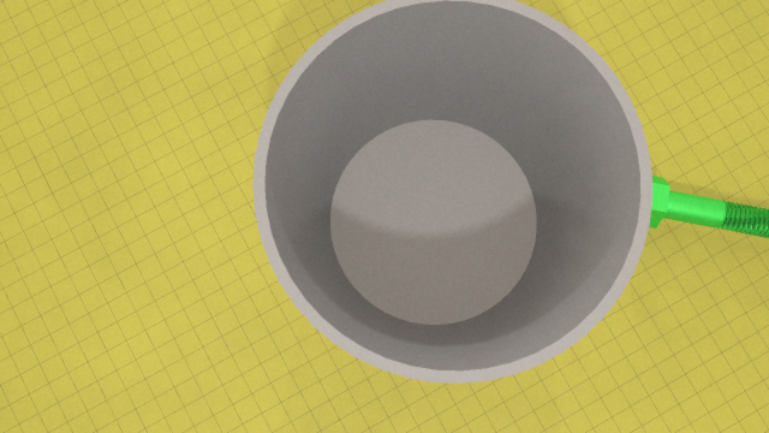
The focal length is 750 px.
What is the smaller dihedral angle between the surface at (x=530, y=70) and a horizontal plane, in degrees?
Approx. 82 degrees.
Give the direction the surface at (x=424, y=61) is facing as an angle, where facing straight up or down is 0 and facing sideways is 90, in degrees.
Approx. 82 degrees.
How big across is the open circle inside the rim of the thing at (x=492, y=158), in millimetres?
Approx. 150 mm.
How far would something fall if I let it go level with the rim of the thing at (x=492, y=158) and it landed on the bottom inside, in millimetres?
Approx. 119 mm.
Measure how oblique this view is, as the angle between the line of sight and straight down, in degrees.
Approx. 8 degrees.
